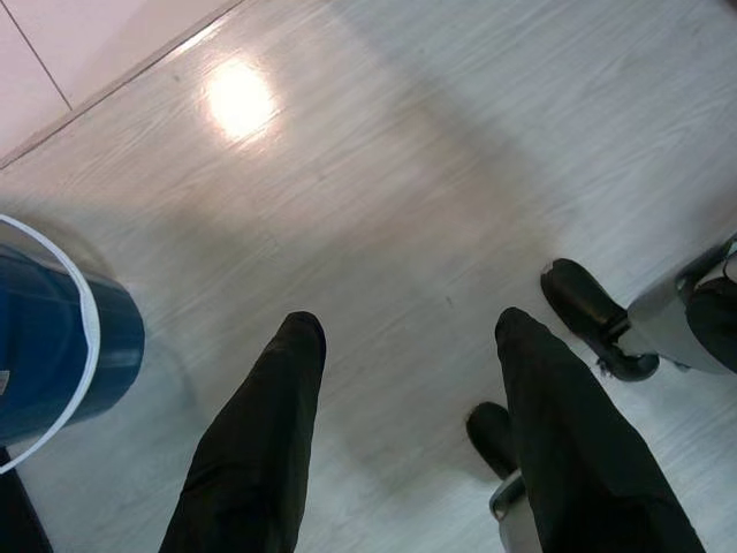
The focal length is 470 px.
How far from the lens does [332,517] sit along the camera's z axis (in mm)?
596

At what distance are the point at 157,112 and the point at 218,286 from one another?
0.29 metres

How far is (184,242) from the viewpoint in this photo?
66.9 centimetres

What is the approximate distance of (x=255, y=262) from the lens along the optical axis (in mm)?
656

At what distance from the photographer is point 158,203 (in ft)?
2.24

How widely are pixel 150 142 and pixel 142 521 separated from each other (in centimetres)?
53.4

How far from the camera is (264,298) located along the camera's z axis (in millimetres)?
648

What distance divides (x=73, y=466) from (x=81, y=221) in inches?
13.55

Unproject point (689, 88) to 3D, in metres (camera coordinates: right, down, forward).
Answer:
(0.434, -0.257, 0.626)

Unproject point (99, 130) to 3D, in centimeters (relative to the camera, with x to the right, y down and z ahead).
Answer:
(-41.3, -22.4, 70.8)

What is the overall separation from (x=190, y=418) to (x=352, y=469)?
0.23m

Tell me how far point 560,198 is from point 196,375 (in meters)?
0.55

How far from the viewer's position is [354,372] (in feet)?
2.04

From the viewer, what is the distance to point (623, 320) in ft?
1.80

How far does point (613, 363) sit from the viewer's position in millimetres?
571

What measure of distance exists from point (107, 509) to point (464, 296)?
55.6 cm

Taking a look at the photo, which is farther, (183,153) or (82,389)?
(183,153)

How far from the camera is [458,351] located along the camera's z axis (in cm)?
61.2

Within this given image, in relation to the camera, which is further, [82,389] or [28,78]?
[28,78]

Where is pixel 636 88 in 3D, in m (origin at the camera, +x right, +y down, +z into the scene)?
(0.368, -0.261, 0.637)
